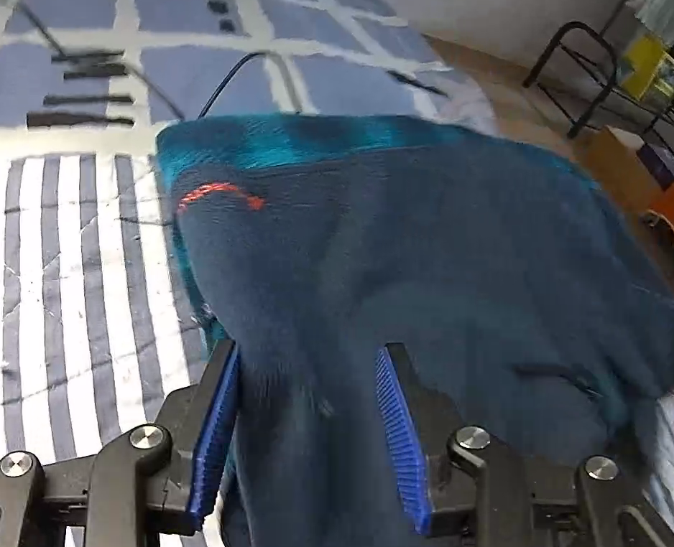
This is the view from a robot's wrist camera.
The depth of the surface at (465, 382) is 16 centimeters.
In the depth comparison of the surface at (636, 9) and the surface at (368, 265), the closer one is the surface at (368, 265).
Measured from the camera, the closer of the surface at (179, 39) and the surface at (264, 215) is the surface at (264, 215).
The 3D distance between the surface at (614, 431) and the surface at (619, 315) comes to 7 centimeters.
